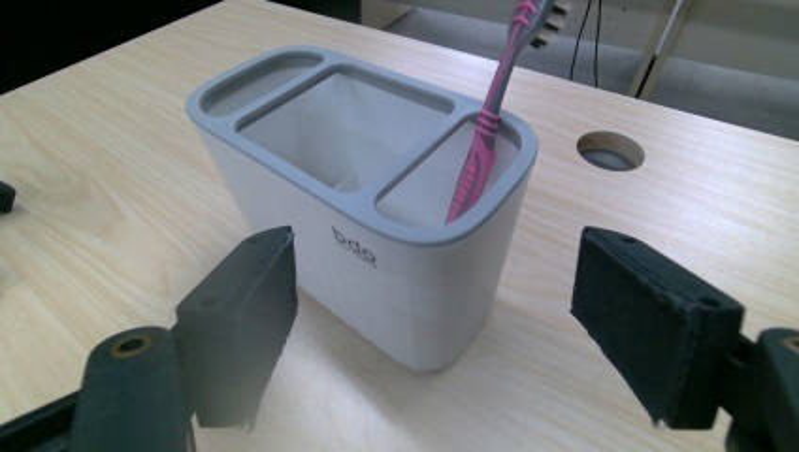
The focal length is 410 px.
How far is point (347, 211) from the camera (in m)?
0.13
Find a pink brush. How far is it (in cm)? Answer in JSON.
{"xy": [490, 123], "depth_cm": 16.1}
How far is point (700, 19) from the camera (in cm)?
109.4
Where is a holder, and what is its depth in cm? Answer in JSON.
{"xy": [358, 236], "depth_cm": 13.6}
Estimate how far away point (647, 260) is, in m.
0.08
